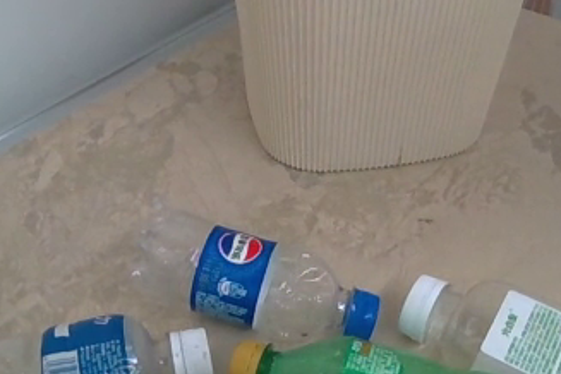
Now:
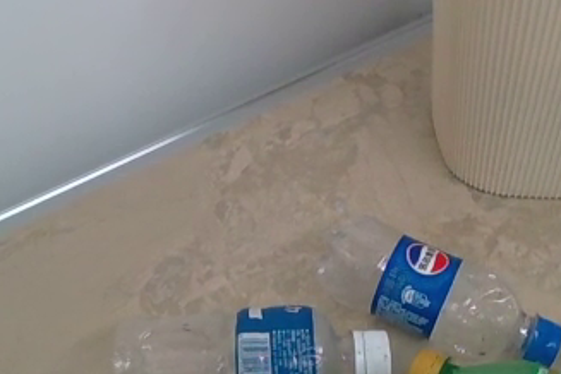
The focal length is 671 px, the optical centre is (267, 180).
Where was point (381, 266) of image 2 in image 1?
[194, 261]
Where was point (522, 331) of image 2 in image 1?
[340, 307]
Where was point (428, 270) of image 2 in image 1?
[241, 258]
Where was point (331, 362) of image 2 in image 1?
[149, 370]
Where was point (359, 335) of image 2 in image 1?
[176, 336]
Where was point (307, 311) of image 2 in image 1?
[118, 320]
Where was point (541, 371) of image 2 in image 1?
[355, 344]
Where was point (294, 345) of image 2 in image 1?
[104, 359]
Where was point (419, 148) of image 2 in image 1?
[236, 133]
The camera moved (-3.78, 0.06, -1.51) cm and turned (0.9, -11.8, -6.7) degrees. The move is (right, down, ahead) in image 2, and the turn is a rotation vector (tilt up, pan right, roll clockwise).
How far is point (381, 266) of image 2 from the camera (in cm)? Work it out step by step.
In image 1: (194, 261)
Lens distortion: small
With the camera's turn undone = (194, 261) rotated by (-0.9, 11.8, 6.7) degrees = (323, 271)
Shift in x = 323 - 381 = -58 px
Pixels from centre = 323 - 267 = 56 px
Depth = (focal length * move right - pixels from centre * move ahead) / shift = (671 * (-3.78) - 56 * (-1.51)) / (-58) = (-2536.38 - (-84.56)) / (-58) = -2451.82 / (-58) = 42.3 cm
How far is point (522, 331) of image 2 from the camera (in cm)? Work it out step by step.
In image 1: (340, 307)
Lens distortion: small
With the camera's turn undone = (340, 307) rotated by (-0.9, 11.8, 6.7) degrees = (468, 340)
Shift in x = 468 - 522 = -54 px
Pixels from centre = 468 - 267 = 201 px
Depth = (focal length * move right - pixels from centre * move ahead) / shift = (671 * (-3.78) - 201 * (-1.51)) / (-54) = (-2536.38 - (-303.51)) / (-54) = -2232.87 / (-54) = 41.3 cm
